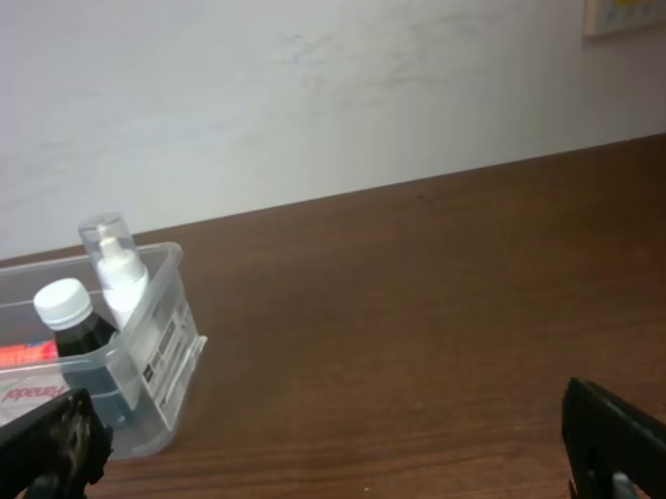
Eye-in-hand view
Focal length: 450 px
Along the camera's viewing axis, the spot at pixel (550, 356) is 12.4 inches out.
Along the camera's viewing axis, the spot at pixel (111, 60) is 21.0 inches out.
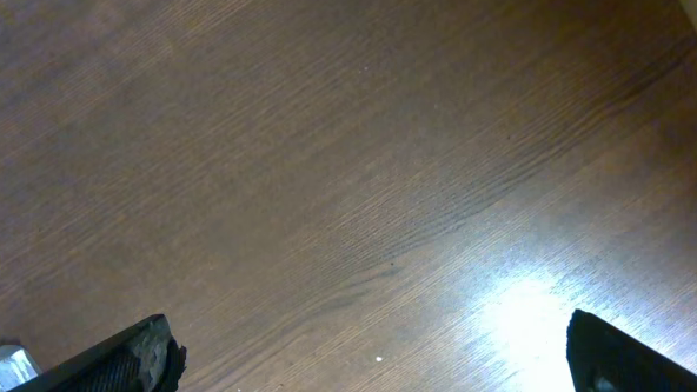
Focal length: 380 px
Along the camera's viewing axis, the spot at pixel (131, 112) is 13.2 inches out.
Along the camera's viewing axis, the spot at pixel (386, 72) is 13.7 inches out.
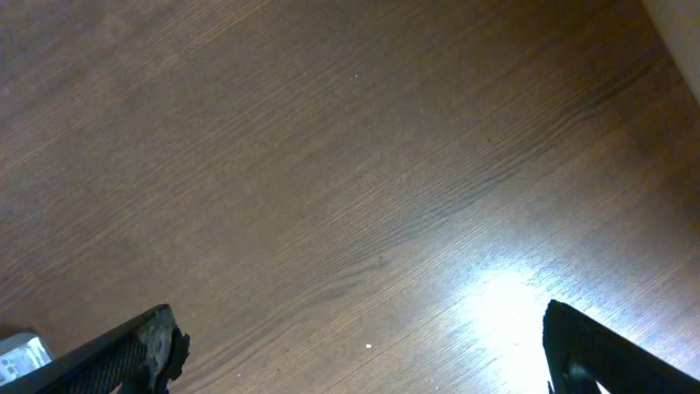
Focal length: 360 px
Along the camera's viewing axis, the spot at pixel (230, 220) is 13.4 inches out.
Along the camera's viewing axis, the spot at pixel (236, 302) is 13.5 inches out.
